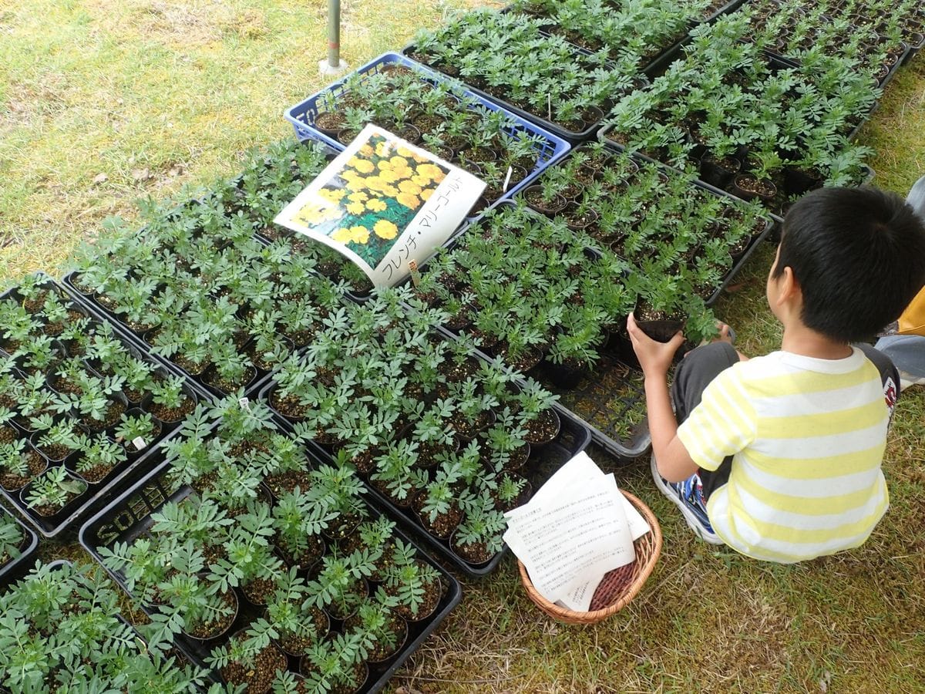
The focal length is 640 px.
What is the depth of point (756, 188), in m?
3.135
